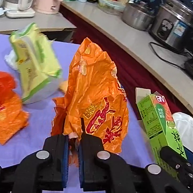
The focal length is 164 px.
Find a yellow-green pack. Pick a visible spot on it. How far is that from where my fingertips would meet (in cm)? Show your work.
Where the fingertips would meet: at (73, 123), depth ≈ 13.1 cm
Yellow-green pack: at (33, 64), depth ≈ 28.5 cm
Forward = object depth − fingertip depth = 28.5 − 13.1 = 15.4 cm
Right of the fingertips ≈ -7.1 cm
Down from the fingertips ≈ -6.2 cm
Distance = √(forward² + right² + down²) = √(15.4² + (-7.1)² + (-6.2)²) = 18.1 cm
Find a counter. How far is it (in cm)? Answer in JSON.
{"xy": [139, 46], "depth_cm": 65.3}
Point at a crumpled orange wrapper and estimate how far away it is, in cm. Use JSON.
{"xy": [97, 97], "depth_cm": 12.7}
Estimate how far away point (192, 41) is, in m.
0.849
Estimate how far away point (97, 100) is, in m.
0.127
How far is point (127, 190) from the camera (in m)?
0.052
